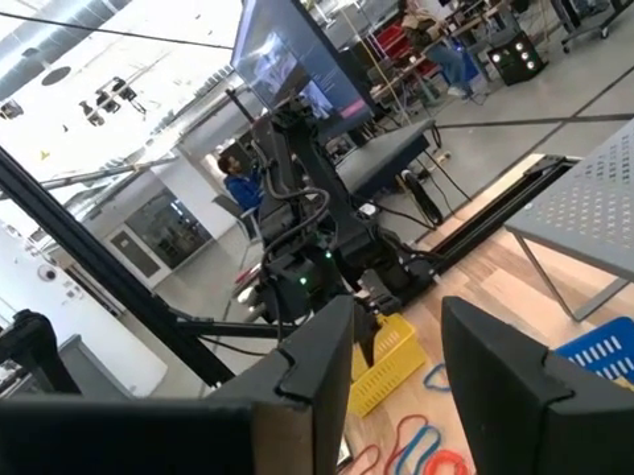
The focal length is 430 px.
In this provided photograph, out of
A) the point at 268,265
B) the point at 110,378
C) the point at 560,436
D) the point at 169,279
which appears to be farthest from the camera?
the point at 169,279

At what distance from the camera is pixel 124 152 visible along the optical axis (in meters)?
4.28

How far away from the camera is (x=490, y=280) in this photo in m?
0.65

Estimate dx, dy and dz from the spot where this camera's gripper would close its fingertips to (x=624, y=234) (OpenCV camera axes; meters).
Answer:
(0.214, -0.022, 0.197)

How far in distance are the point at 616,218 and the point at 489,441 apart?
1.103 feet

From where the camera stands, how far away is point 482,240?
30.05 inches

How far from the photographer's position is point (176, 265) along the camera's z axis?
4.68 m

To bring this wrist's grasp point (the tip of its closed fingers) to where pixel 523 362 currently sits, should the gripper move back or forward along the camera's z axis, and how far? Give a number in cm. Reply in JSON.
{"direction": "back", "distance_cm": 4.2}

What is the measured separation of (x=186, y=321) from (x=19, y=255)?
4.00 m

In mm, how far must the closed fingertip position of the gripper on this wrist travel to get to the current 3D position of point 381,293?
692

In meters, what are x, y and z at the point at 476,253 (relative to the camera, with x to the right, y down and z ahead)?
(0.286, 0.030, 0.746)

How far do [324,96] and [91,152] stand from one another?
376.7 cm

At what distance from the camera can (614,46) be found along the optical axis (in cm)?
356.1

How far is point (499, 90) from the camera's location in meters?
4.88

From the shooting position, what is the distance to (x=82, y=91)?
405.8 centimetres

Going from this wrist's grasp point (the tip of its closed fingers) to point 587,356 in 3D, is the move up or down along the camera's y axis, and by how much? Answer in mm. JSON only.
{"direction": "down", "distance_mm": 93}

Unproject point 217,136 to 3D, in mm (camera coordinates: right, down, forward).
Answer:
(-1037, -1065, 4639)

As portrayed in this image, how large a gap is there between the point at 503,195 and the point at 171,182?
422.2 centimetres

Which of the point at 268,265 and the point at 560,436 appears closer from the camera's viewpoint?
the point at 560,436

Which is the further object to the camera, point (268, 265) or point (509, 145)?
point (509, 145)

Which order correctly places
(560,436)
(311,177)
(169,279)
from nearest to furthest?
(560,436)
(311,177)
(169,279)

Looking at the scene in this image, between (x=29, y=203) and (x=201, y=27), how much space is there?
3.99 metres

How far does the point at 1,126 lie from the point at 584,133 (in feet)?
14.96

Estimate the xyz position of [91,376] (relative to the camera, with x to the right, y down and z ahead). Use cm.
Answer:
(-83.2, 51.9, 166.6)

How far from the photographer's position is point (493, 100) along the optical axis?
4.71m

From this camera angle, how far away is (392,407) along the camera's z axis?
574mm

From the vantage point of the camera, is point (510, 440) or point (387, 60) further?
point (387, 60)
